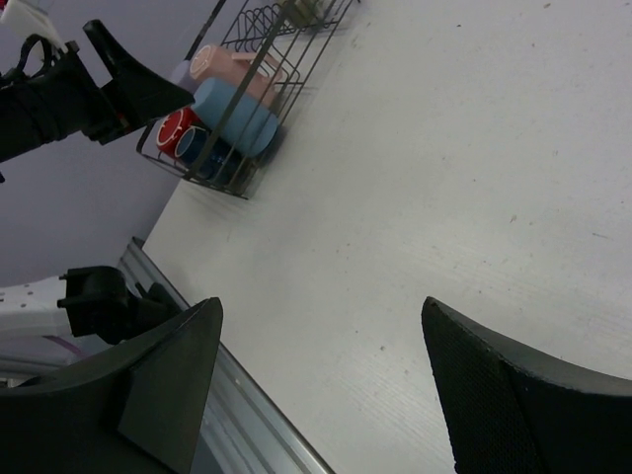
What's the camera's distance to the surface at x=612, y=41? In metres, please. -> 0.323 m.
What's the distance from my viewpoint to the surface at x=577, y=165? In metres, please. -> 0.306 m.
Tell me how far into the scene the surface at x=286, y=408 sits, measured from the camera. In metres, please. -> 0.401 m.
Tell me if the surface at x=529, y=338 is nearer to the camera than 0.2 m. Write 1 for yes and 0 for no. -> 0
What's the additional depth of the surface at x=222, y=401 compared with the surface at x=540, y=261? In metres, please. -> 0.165 m.
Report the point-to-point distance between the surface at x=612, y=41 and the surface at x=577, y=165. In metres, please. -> 0.116 m.
